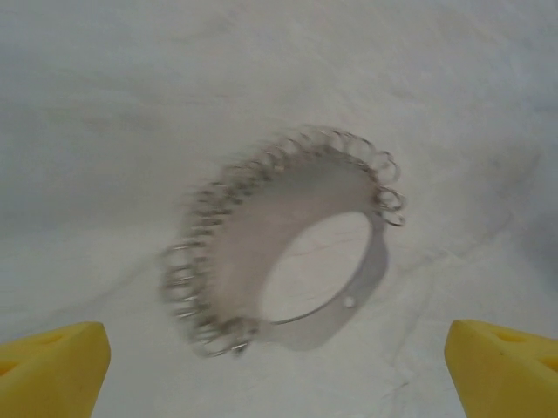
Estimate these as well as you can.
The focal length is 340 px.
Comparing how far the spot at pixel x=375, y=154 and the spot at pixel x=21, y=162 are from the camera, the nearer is the spot at pixel x=21, y=162.
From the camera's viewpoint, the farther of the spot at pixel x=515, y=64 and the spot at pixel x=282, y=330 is the spot at pixel x=515, y=64.
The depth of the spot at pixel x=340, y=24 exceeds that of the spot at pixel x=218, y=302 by 10.1 centimeters.
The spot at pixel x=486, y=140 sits 34.5 centimeters from the camera.
